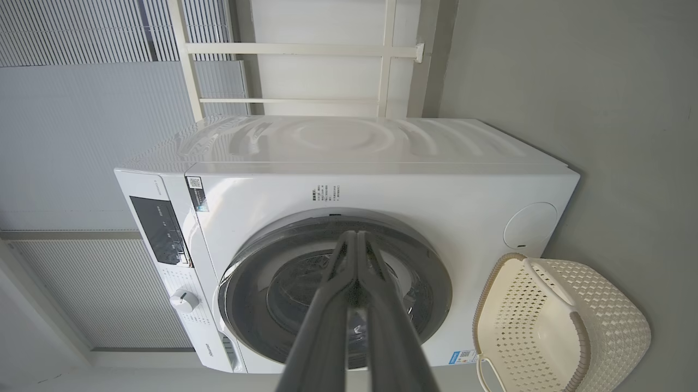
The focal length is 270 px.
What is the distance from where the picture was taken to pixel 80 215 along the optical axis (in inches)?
54.50

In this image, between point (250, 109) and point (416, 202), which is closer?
point (416, 202)

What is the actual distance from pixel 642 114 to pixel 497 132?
12.40 inches

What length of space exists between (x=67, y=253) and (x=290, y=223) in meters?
1.864

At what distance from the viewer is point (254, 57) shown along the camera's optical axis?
1.096 meters

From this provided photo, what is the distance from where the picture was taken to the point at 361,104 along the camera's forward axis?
46.85 inches

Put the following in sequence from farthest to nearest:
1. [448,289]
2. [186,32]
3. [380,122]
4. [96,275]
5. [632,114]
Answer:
[96,275], [186,32], [380,122], [448,289], [632,114]

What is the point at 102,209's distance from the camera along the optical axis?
137.5 cm

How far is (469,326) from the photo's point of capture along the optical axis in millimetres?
640

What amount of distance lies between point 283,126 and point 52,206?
1.613 metres

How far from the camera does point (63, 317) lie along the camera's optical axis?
1.703 meters

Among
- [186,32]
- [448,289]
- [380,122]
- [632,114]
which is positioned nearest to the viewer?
[632,114]

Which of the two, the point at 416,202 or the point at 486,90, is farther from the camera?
the point at 486,90

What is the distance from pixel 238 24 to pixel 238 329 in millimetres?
1136

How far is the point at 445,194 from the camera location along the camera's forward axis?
17.89 inches

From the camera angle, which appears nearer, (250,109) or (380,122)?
(380,122)

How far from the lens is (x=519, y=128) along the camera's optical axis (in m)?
0.622

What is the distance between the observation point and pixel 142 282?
1587 mm

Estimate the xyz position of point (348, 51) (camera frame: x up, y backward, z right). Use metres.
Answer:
(0.556, -1.019, 0.000)

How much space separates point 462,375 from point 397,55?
1207 mm

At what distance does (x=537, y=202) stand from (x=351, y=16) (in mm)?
995

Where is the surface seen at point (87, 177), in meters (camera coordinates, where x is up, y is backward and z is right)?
(0.091, -1.295, -1.326)

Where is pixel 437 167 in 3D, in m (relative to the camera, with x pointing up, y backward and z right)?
(0.048, -0.461, 0.153)
